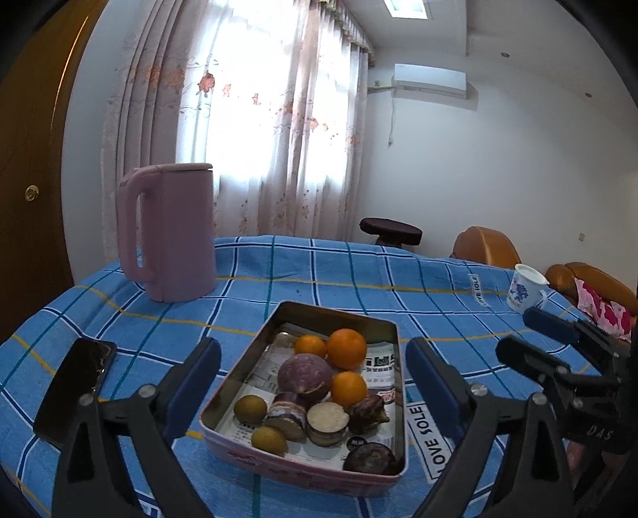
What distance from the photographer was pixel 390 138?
227.7 centimetres

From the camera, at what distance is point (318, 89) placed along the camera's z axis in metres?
1.453

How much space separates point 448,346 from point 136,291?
0.512 metres

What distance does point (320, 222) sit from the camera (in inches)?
87.29

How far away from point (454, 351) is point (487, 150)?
8.578ft

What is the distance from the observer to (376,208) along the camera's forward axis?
2.585m

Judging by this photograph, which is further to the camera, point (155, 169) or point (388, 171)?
point (388, 171)

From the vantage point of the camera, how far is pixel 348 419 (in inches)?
6.64

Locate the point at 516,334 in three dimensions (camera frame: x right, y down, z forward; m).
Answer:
(0.390, 0.118, 0.332)

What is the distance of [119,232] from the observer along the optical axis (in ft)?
0.789

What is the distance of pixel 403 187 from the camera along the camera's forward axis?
2.389 meters

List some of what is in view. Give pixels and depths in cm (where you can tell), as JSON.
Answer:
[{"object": "air conditioner", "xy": [431, 81], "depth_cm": 169.7}, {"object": "sofa", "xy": [590, 278]}]

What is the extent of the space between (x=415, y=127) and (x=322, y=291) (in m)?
2.558

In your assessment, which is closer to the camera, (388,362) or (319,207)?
(388,362)

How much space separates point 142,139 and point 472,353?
3.615ft

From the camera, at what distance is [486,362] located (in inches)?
10.76

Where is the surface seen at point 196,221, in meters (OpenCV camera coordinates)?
(-0.175, -0.077, 0.336)

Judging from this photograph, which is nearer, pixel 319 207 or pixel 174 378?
pixel 174 378
